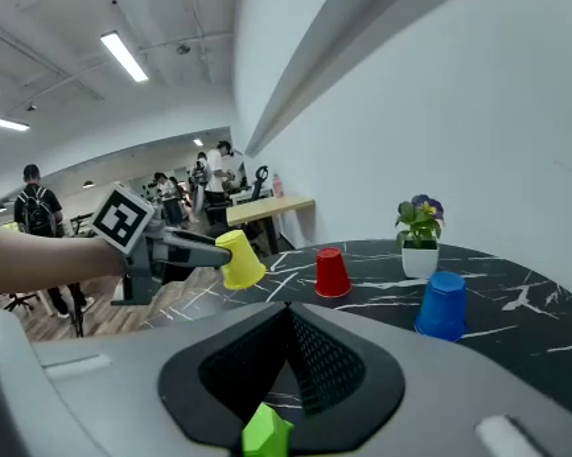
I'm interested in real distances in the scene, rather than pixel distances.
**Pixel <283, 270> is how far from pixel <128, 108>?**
186.8 inches

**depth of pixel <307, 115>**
About 43.7 inches.

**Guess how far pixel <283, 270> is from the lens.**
About 20.0 inches from the camera.

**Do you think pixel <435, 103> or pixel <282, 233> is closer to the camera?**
Going with pixel <435, 103>.

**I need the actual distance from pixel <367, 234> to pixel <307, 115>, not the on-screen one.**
Straight line: 31.7 inches.

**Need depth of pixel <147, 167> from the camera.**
Looks like 159.3 inches.

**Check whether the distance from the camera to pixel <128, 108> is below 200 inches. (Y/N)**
Y

